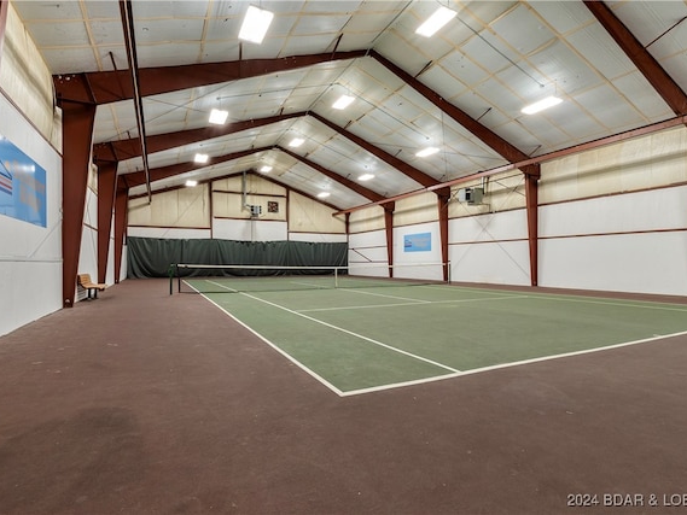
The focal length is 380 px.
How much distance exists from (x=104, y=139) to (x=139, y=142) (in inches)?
45.0

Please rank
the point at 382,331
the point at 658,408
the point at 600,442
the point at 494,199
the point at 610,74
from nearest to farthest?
the point at 600,442, the point at 658,408, the point at 382,331, the point at 610,74, the point at 494,199

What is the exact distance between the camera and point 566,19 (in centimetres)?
902

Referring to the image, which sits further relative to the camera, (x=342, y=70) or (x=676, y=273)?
(x=342, y=70)

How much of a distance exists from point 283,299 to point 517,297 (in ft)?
22.4

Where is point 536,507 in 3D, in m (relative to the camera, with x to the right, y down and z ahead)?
(0.89, 1.15, 1.73)

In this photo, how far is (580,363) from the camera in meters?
4.04

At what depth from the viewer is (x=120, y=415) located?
283 centimetres

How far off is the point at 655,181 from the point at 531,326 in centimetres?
919

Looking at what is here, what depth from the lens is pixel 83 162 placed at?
8.67 meters

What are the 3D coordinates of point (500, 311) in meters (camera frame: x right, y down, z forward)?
(3.34, 1.15, 8.00)

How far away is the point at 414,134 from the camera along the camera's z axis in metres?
15.9

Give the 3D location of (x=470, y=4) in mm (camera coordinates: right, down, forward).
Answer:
(3120, -6226, 9276)

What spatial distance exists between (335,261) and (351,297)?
17741mm

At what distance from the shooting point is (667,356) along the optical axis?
4.28 m

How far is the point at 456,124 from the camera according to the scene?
1436 centimetres

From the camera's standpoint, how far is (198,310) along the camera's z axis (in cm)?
855

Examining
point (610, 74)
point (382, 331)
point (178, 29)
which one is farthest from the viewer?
point (610, 74)

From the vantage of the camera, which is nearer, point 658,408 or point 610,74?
point 658,408

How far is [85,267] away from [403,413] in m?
12.6

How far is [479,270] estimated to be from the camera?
1769 centimetres

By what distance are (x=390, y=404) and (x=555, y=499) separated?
1332mm
